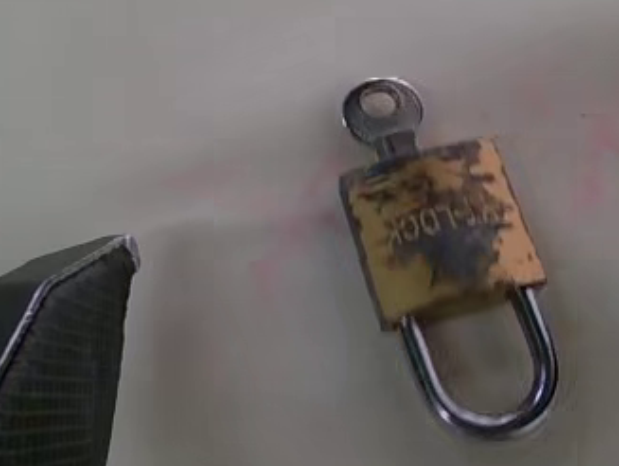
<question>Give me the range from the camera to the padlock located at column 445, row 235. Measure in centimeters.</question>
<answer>10.1 centimeters</answer>
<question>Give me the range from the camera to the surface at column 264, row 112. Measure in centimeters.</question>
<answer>12.1 centimeters</answer>
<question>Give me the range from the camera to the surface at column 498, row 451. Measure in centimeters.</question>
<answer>9.6 centimeters</answer>
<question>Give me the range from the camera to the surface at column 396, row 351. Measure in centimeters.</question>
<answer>10.4 centimeters</answer>
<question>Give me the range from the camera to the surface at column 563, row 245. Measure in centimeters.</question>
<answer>10.9 centimeters</answer>
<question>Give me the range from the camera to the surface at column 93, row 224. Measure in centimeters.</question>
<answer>11.4 centimeters</answer>
